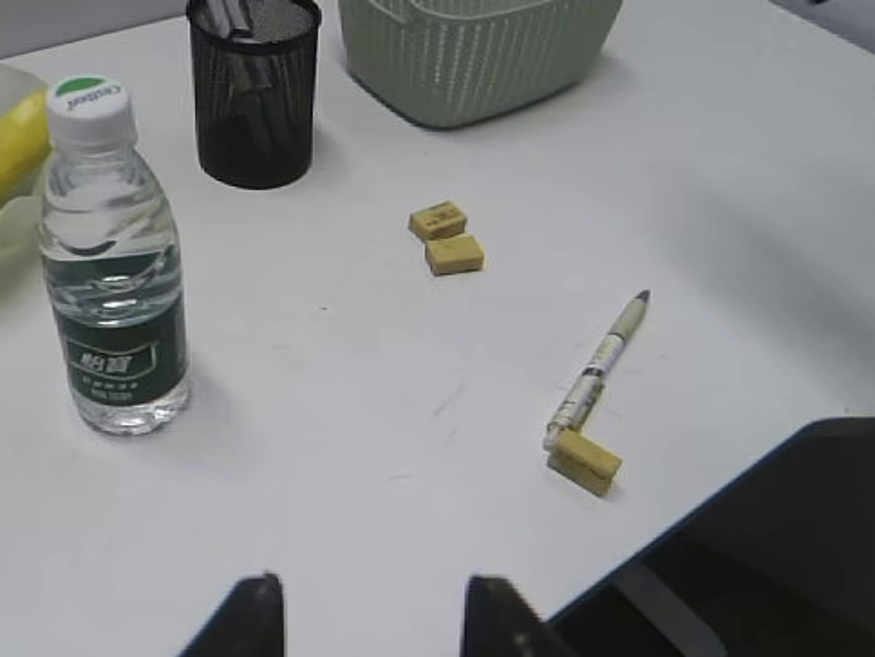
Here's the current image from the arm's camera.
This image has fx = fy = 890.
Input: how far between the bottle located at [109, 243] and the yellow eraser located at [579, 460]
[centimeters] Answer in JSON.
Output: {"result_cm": 24.1}
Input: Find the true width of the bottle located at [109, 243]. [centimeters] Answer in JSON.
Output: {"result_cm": 5.3}
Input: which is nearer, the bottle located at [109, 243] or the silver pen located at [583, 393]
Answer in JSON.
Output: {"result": "bottle"}
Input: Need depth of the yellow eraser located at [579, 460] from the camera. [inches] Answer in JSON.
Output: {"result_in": 17.1}
